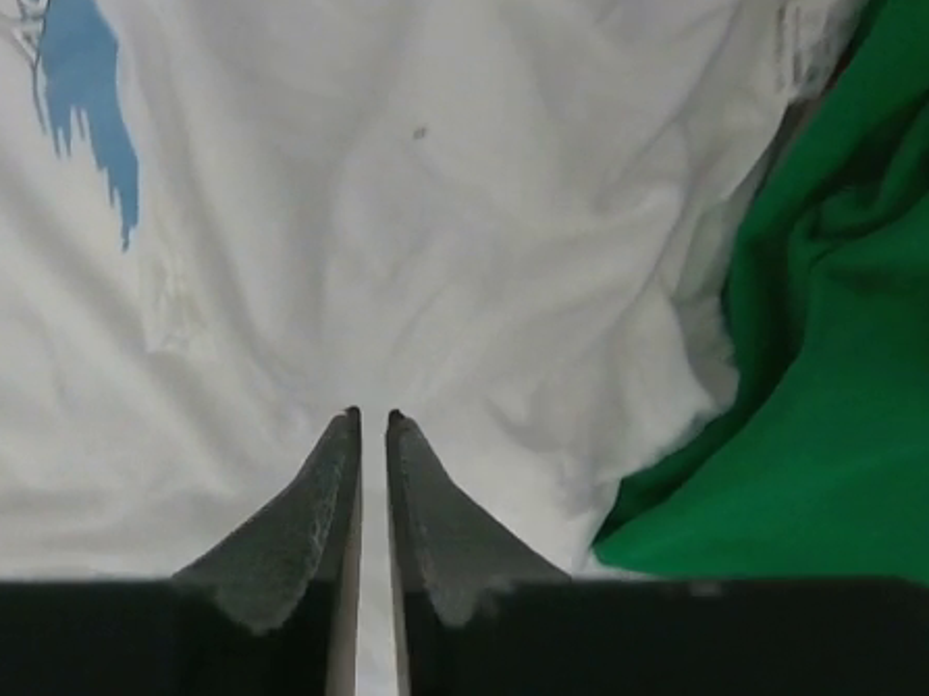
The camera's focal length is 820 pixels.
<question>If this photo were cut into a left photo and a right photo, which one, left or right, would the fabric at pixel column 880, row 447 mostly fit into?</question>
<answer>right</answer>
<question>If the wrist turned the camera toward the fabric at pixel column 880, row 447, would it be turning left or right?</question>
<answer>right</answer>
